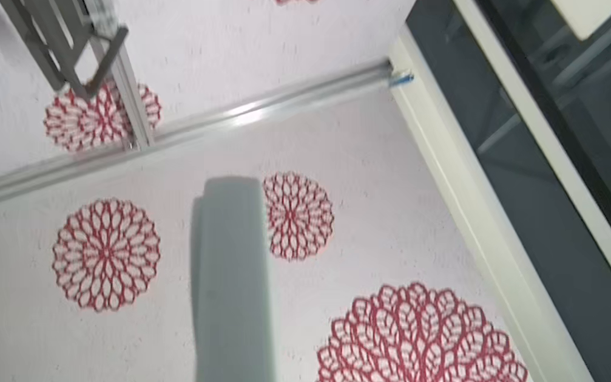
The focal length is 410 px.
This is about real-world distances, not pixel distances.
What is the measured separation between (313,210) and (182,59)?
13.92 inches

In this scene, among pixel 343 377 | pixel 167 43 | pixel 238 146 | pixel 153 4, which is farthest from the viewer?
pixel 238 146

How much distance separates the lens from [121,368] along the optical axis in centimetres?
64.8

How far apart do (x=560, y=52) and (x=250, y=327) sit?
237.8cm

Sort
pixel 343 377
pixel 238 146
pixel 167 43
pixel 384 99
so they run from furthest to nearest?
1. pixel 384 99
2. pixel 238 146
3. pixel 343 377
4. pixel 167 43

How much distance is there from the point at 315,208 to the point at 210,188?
0.734 m

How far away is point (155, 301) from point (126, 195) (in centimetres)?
20.7

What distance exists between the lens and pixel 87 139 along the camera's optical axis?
73.0 centimetres

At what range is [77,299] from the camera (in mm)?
675

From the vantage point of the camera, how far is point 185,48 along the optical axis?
25.50 inches

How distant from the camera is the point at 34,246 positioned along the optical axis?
69.2 centimetres

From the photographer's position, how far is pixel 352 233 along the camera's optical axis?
81.6cm

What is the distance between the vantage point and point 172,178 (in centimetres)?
79.2

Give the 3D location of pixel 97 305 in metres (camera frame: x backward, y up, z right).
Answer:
(-0.677, -0.196, -0.380)

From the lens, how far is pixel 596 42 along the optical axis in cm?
186.8

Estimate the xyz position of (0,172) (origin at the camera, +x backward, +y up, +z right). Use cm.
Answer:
(-69.3, 3.7, -57.9)

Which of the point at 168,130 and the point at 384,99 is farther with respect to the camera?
the point at 384,99

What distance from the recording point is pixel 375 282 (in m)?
0.788

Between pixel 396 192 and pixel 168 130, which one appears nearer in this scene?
pixel 168 130

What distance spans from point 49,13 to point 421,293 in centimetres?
71.1

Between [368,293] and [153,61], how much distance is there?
1.743ft

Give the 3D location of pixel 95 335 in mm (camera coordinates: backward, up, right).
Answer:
(-659, -242, -377)

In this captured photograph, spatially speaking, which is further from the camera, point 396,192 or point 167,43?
point 396,192
